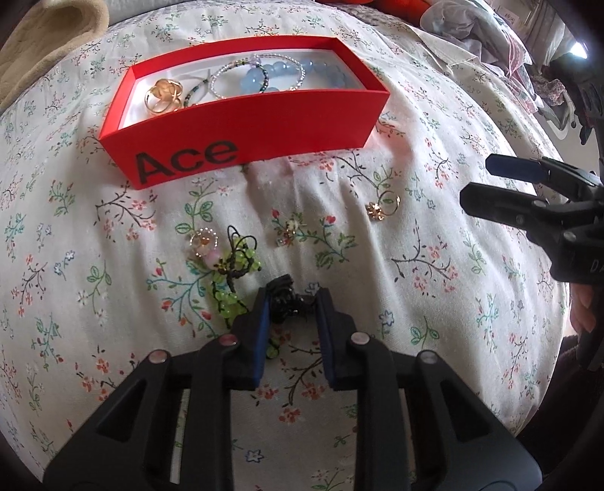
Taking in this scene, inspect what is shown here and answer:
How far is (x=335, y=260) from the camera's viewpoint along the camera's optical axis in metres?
0.130

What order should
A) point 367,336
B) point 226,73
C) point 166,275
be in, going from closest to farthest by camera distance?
1. point 367,336
2. point 166,275
3. point 226,73

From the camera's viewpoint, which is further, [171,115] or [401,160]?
[401,160]

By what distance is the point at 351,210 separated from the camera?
0.460ft

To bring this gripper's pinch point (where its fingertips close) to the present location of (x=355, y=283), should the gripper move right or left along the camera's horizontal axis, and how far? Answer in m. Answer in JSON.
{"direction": "right", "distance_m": 0.035}

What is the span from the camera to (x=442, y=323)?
113mm

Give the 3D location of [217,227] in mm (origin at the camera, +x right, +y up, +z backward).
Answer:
(-44, 6, -133)

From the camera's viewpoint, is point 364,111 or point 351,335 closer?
point 351,335

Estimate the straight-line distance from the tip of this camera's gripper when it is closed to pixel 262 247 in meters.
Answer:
0.034

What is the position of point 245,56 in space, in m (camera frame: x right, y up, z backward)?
(-0.037, 0.144, -0.141)

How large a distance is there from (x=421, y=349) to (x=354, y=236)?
8.0 centimetres

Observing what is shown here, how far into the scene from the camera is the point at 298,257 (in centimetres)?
13.5

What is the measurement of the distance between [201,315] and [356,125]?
0.153 meters

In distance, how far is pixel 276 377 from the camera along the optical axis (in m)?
0.104

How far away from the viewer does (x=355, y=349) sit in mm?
72

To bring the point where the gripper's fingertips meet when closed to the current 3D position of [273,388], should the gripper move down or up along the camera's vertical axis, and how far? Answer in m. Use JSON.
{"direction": "down", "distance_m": 0.042}

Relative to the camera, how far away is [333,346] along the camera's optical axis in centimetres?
7.7

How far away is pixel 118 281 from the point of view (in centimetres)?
11.0

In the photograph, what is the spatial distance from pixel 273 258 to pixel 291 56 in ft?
0.519

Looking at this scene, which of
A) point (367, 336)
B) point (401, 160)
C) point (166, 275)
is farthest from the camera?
point (401, 160)

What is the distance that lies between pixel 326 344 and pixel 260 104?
0.387 feet

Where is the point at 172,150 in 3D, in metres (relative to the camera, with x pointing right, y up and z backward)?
(-0.071, 0.052, -0.119)

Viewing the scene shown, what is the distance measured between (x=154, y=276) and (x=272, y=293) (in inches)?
2.71

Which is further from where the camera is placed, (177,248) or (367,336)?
(177,248)

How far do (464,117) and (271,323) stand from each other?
366mm

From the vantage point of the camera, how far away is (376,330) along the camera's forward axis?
0.342 feet

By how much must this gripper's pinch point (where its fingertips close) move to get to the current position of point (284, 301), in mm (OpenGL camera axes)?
(-4, 2, 15)
